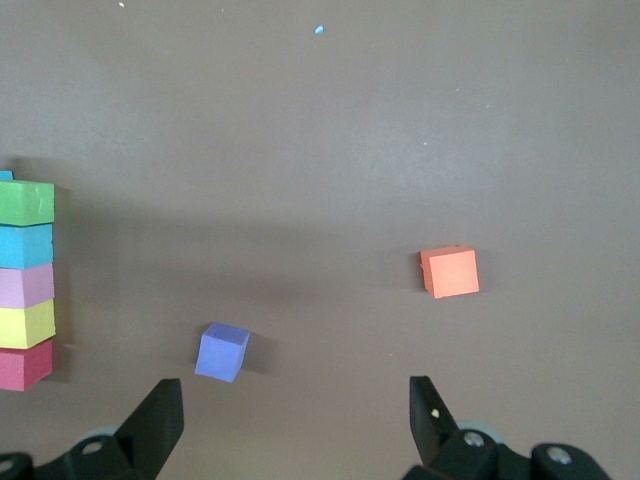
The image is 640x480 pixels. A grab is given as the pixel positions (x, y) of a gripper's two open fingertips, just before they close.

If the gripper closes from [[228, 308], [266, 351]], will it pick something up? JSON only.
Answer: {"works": false, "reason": "slips"}

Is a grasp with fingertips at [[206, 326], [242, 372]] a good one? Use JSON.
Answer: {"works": true}

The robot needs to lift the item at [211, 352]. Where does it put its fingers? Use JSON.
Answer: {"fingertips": [[199, 343], [248, 357]]}

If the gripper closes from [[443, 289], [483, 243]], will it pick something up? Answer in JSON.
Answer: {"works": false, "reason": "finger_hits_object"}

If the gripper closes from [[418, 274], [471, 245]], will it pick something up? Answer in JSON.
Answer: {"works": true}

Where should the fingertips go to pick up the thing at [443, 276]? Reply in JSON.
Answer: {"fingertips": [[447, 239], [453, 298]]}

